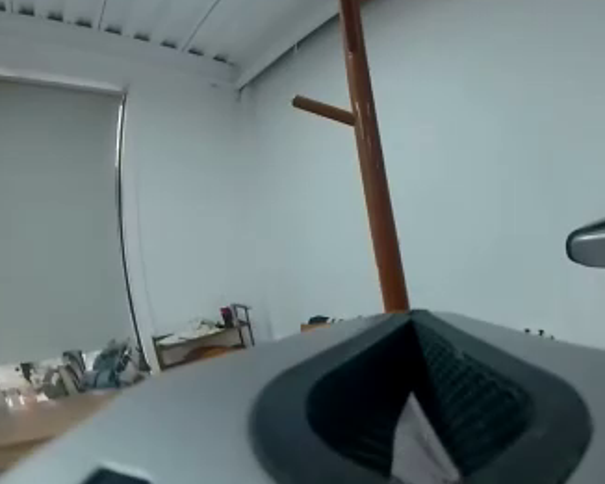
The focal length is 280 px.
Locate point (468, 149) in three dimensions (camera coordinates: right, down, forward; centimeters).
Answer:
(75.3, -41.9, 108.4)

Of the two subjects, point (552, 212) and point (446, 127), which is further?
point (446, 127)

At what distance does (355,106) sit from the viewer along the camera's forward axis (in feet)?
1.113

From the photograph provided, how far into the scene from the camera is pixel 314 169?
1.925 m

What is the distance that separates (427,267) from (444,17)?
1.381 meters

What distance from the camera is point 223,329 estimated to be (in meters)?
2.143

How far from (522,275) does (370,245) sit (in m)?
0.858

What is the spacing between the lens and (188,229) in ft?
7.570

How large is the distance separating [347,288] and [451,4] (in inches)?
71.38

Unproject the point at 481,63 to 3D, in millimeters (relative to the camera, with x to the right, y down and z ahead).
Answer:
(802, -840, 951)

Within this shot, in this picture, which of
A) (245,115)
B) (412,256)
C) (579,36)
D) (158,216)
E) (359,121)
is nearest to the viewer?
(359,121)

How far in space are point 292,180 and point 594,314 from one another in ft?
6.639

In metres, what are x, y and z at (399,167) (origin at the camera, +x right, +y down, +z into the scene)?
(0.505, -0.391, 1.391)

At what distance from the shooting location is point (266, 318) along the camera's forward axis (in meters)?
2.574

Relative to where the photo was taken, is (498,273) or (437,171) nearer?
(498,273)

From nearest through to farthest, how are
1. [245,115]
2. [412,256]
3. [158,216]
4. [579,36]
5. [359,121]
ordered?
[359,121]
[579,36]
[412,256]
[158,216]
[245,115]

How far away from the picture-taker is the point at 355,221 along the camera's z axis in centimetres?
169.1

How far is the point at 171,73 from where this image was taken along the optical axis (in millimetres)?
2171

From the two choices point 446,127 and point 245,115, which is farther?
point 245,115

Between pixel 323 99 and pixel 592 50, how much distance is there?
1640 millimetres

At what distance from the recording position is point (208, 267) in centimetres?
236.5

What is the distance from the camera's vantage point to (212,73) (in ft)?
7.669

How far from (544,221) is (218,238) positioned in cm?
228.4
